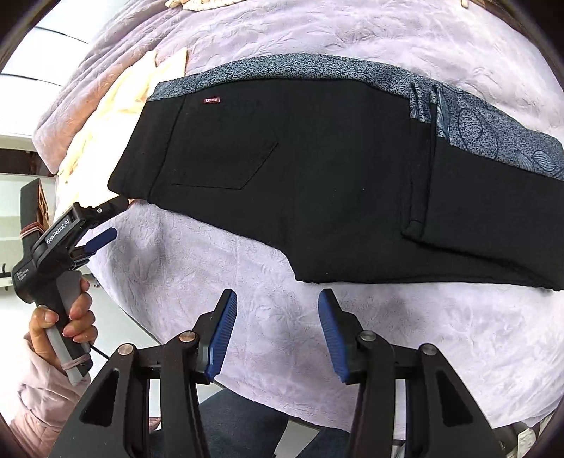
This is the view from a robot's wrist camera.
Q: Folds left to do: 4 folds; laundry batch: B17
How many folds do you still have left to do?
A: 4 folds
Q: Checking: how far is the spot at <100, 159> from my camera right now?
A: approx. 0.296 m
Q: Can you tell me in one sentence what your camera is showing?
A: A black garment with a patterned blue-grey band lies on a pale quilted cover, with gripper fingers in front and a person's hand holding a black device on the left.
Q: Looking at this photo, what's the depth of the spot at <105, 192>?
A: approx. 0.282 m
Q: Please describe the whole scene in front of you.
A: A black garment with a blue-grey patterned band along its top is spread on a pale, wrinkled quilted cover, with its right part folded over. Yellow cloth lies near the upper left, and a hand at the left holds a black handheld device close to the garment. Dark gripper fingers with blue inner faces reach up from the bottom of the view.
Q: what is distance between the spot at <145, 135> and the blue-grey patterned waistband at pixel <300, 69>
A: approx. 0.224 m
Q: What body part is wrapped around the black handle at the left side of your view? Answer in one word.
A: Hand
